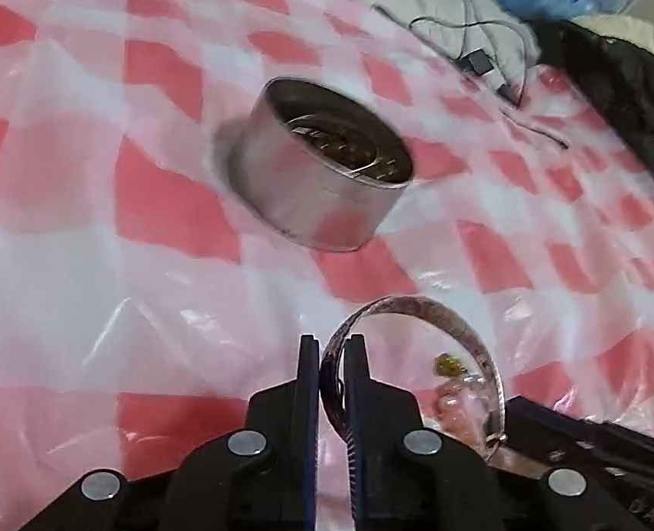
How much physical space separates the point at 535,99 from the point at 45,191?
830 millimetres

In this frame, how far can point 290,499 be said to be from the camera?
7.4 centimetres

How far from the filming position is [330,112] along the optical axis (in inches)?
11.42

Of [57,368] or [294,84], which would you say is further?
[294,84]

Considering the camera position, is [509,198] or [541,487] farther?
[509,198]

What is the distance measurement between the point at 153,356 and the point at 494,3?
1156 mm

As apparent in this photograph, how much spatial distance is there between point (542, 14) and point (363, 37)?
2.789 ft

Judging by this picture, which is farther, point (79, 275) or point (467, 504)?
point (79, 275)

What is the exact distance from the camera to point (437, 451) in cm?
8.1

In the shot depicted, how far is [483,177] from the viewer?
1.239ft

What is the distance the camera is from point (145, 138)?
0.195 m

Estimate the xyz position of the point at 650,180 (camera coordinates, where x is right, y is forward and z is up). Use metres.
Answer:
(0.559, 0.666, 0.136)

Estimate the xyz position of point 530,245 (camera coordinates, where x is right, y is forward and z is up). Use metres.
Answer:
(0.159, 0.346, 0.014)

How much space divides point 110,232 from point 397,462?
4.72 inches

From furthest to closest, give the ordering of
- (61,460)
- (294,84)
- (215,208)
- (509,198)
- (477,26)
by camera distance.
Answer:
(477,26) → (509,198) → (294,84) → (215,208) → (61,460)

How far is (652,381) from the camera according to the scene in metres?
0.295

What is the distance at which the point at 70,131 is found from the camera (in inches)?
6.38

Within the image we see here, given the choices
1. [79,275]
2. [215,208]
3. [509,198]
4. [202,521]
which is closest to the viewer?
[202,521]

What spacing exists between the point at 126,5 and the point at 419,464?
353mm

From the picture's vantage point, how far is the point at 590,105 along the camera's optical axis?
75.8cm

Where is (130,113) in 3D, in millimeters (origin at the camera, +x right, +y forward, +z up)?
(-91, 196, 69)

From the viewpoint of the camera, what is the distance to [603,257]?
392mm

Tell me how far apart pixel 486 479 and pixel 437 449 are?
12mm
